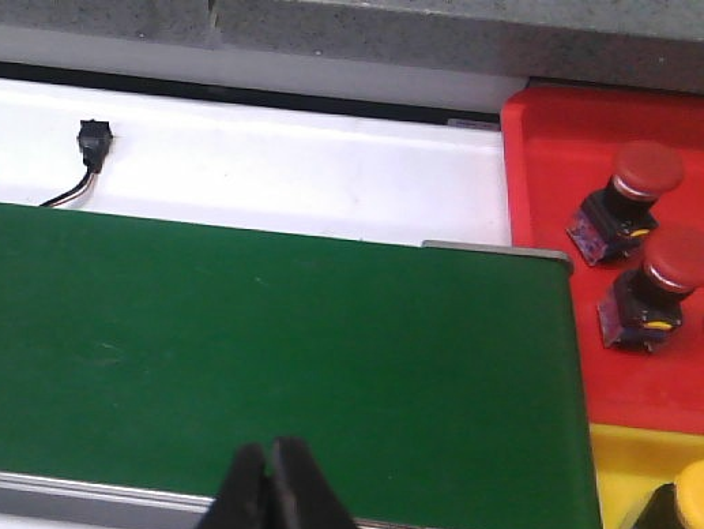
Query: Which direction, left or right, in the camera's frame, would you tell someone to slide the red button at (x=647, y=167) so it sits level with the gripper side to side? Return JSON.
Result: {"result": "left"}
Query: After exchanging the two side halves of this picture, would the left half contain the red button at (x=647, y=167)? Return JSON.
Result: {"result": "yes"}
